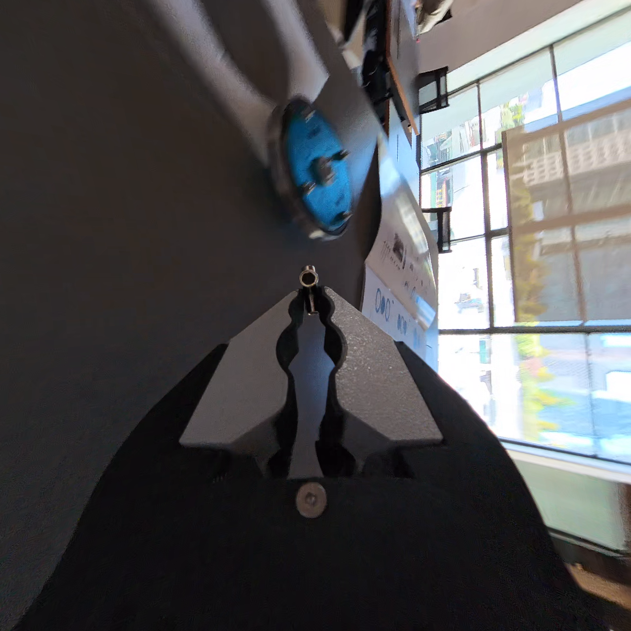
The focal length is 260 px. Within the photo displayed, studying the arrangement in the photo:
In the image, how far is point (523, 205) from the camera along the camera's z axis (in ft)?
10.322

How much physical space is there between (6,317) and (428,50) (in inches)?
237.91

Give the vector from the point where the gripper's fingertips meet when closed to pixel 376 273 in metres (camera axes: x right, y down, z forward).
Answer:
(0.078, -0.039, 0.177)

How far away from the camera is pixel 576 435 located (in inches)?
99.51

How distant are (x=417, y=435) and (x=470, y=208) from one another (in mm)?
4288

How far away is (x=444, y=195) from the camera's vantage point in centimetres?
380.0

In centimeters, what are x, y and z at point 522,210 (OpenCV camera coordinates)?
(246.1, -124.7, 314.4)

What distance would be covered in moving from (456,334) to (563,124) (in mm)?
2692

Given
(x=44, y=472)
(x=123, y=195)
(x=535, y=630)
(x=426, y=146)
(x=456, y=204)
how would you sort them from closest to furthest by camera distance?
(x=535, y=630)
(x=44, y=472)
(x=123, y=195)
(x=456, y=204)
(x=426, y=146)

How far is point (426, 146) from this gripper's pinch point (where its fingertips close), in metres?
5.115

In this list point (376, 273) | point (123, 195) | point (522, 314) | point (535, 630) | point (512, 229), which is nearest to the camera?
point (535, 630)

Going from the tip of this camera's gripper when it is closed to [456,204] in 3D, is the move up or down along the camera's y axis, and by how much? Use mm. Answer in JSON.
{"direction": "up", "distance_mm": 1527}

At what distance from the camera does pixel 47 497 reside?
8.6 cm

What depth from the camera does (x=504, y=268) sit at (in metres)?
3.152

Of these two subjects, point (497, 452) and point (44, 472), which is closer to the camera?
point (497, 452)

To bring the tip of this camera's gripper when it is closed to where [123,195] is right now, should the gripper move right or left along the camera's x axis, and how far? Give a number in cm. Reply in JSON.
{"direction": "left", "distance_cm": 7.8}

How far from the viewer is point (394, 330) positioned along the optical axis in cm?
37.2

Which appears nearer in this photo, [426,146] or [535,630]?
[535,630]

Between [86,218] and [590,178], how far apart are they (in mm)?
4313

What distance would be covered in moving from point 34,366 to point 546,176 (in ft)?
14.351

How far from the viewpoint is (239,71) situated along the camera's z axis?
164mm

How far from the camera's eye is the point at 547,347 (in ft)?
9.113

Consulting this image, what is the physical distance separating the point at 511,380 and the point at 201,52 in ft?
11.948

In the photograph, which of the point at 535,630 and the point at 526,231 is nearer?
the point at 535,630

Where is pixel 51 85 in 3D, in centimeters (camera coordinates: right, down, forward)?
(-9.3, -8.1, 9.3)

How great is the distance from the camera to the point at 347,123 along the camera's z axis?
28.6 centimetres

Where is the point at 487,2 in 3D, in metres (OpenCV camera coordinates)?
(2.385, -4.327, 3.663)
